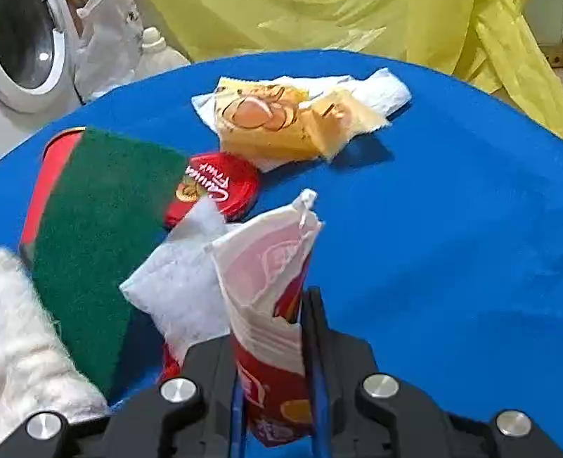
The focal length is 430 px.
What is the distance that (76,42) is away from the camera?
1070mm

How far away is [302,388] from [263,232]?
0.129 ft

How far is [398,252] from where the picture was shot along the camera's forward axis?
0.718 ft

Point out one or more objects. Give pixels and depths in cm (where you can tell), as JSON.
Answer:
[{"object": "white tissue", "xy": [184, 293]}, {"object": "wrappers", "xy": [275, 117], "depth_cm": 26.7}, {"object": "cup", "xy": [50, 187]}, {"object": "red lid", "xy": [219, 187]}, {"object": "packet", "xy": [268, 300], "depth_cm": 9.1}]

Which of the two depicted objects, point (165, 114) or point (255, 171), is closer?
point (255, 171)

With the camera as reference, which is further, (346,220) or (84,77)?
(84,77)

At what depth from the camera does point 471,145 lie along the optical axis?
26.8cm

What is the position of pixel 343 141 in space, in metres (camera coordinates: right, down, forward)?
(0.039, -0.055, 0.266)

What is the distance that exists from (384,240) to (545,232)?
9.4 cm

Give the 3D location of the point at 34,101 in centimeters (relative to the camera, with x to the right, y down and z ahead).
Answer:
(-60.2, -30.1, 89.1)

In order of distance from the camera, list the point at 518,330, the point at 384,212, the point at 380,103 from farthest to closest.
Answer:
the point at 380,103 → the point at 384,212 → the point at 518,330

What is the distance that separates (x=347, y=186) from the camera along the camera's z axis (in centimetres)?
26.2

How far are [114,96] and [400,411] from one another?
440mm

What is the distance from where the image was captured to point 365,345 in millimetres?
95

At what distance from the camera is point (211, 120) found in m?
0.334

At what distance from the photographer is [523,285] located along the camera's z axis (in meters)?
0.190

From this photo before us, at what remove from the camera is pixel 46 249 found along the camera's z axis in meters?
0.172

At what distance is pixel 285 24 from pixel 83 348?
108.5 cm
